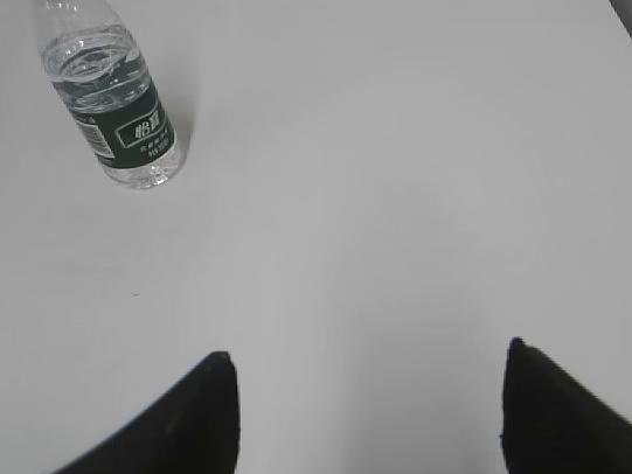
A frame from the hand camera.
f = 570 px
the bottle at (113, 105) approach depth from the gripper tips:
12 inches.
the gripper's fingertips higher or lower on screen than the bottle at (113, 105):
Lower.
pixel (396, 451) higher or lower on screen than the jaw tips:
Lower.
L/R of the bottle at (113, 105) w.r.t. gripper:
Left.
